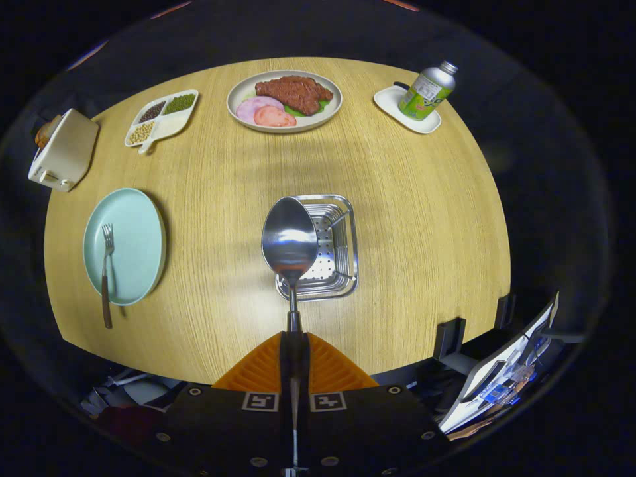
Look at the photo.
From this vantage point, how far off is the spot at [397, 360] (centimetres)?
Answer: It's roughly 27.5 cm from the lens.
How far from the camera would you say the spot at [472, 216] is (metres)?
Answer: Close to 0.334 m.
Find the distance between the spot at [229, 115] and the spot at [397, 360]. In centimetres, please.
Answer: Just about 56.1 cm.
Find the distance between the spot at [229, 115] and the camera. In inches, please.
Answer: Around 12.4 in.
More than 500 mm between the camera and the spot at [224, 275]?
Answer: no
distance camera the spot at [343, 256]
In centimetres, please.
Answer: It's about 29.2 cm away.
